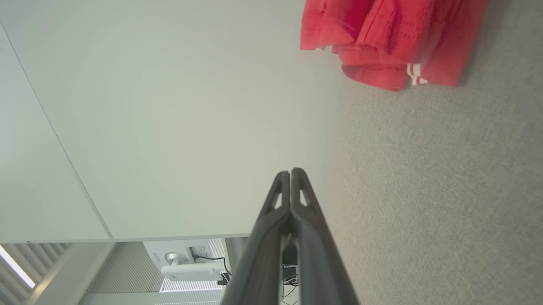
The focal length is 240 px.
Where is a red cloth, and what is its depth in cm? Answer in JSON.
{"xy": [393, 11], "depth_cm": 13.9}
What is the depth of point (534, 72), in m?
0.111
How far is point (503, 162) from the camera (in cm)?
12.9
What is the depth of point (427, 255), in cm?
19.2
